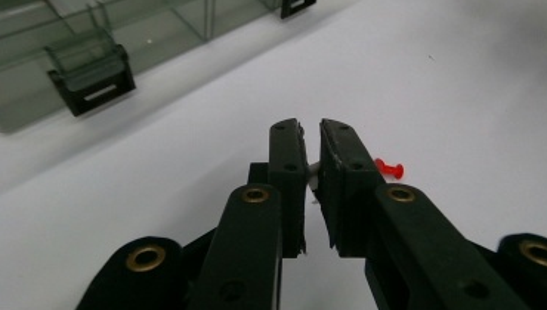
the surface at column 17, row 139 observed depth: 12.7 cm
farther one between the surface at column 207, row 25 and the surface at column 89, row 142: the surface at column 207, row 25
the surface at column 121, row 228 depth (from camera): 11.9 cm
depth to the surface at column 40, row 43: 10.4 cm
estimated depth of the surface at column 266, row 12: 18.4 cm
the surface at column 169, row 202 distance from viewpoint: 12.6 cm
